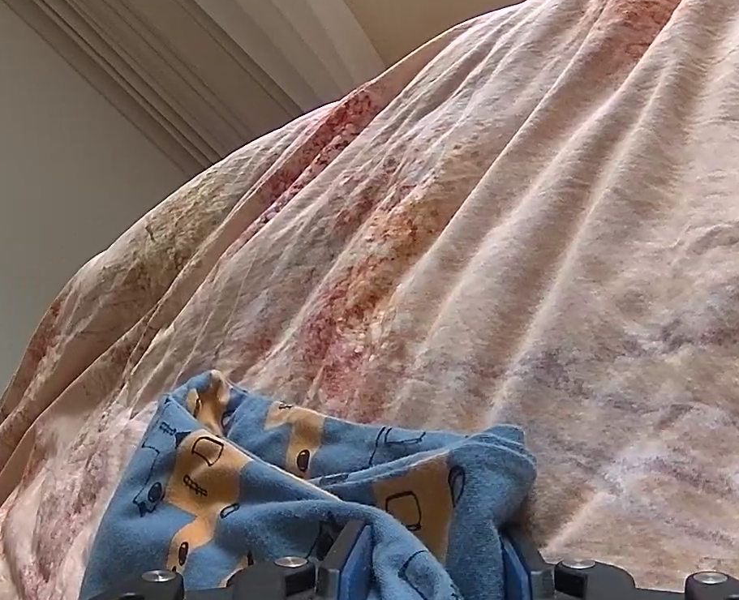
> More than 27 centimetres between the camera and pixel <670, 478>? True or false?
False
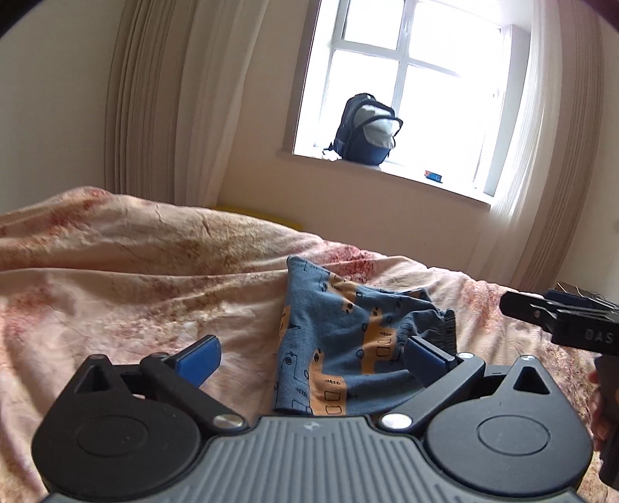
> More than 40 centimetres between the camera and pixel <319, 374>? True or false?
False
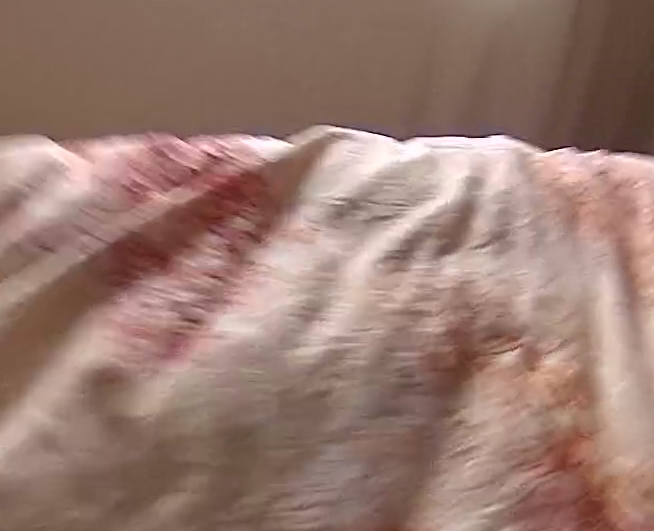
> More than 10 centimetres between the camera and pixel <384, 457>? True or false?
True
